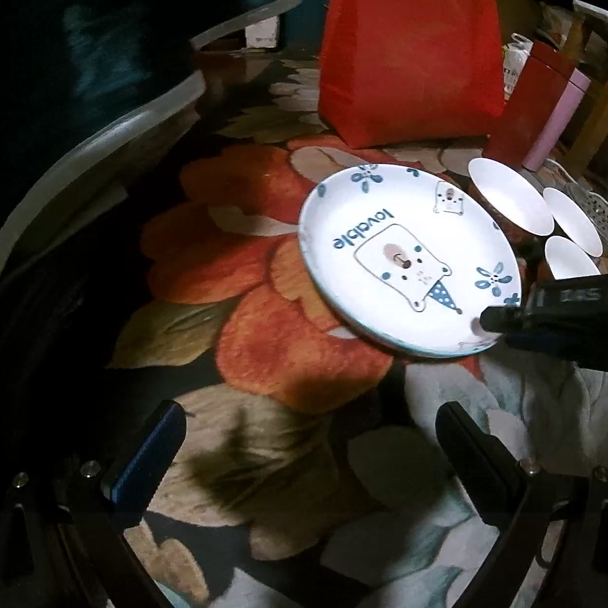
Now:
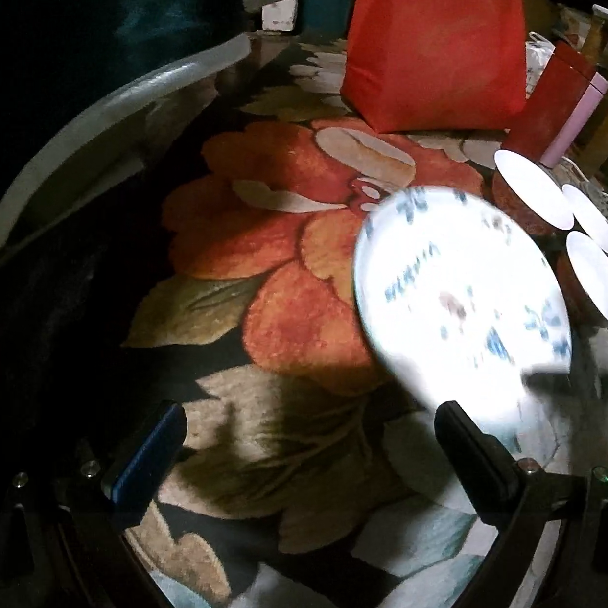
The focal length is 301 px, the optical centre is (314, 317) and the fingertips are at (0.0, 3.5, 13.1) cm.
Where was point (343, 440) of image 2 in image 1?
[308, 455]
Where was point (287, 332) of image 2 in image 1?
[256, 352]
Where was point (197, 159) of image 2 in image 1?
[176, 185]
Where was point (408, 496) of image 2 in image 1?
[375, 509]
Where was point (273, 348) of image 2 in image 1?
[243, 368]
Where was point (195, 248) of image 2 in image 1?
[172, 274]
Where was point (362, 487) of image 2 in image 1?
[328, 500]
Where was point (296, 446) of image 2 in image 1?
[264, 460]
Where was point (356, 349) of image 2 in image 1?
[322, 367]
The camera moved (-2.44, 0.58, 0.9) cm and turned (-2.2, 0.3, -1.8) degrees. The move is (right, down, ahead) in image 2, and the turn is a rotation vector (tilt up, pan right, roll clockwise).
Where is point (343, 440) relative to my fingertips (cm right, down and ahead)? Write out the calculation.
Same point in image 1: (308, 455)
Lens distortion: small
Without the rotation = (308, 455) rotated by (2.2, -0.3, 1.8) degrees = (302, 441)
Shift in x = 302 - 343 = -41 px
Pixels from centre = 302 - 314 = -12 px
Depth = (focal length * move right - pixels from centre * move ahead) / shift = (301 * (-2.44) - (-12) * 0.9) / (-41) = (-734.44 - (-10.8)) / (-41) = -723.64 / (-41) = 17.6 cm
Right of the camera ≈ 1.8 cm
Down from the camera ≈ 7.7 cm
From the fingertips = (right, down, depth) - fingertips = (1.8, 7.7, 17.6) - (0.0, 3.5, 13.1) = (1.8, 4.2, 4.5) cm
Between the fingers? no
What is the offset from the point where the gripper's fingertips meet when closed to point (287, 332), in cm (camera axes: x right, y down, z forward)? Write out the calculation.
Same point in image 1: (256, 352)
Lens distortion: small
Without the rotation = (256, 352) rotated by (2.2, -0.3, 1.8) degrees = (254, 339)
Shift in x = 254 - 287 = -33 px
Pixels from centre = 254 - 314 = -60 px
Depth = (focal length * move right - pixels from centre * move ahead) / shift = (301 * (-2.44) - (-60) * 0.9) / (-33) = (-734.44 - (-54)) / (-33) = -680.44 / (-33) = 20.6 cm
Right of the camera = (x - centre x) * depth / focal length = (287 - 314) * 20.6 / 301 = -1.8 cm
Down from the camera = (y - centre y) * depth / focal length = (332 - 317) * 20.6 / 301 = 1.0 cm
From the fingertips = (right, down, depth) - fingertips = (-1.8, 1.0, 20.6) - (0.0, 3.5, 13.1) = (-1.8, -2.5, 7.5) cm
Between the fingers? no
